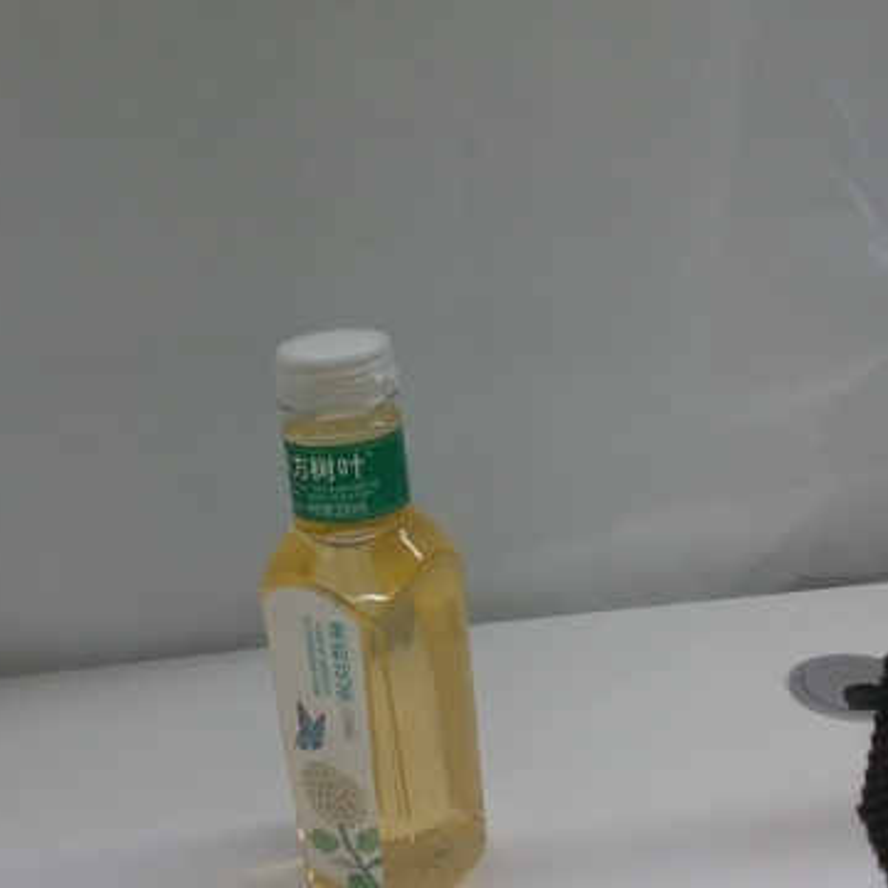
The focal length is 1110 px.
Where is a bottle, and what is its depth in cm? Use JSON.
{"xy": [361, 590], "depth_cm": 35.5}
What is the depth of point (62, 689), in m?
0.60
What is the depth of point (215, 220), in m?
0.55
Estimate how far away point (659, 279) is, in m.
0.57
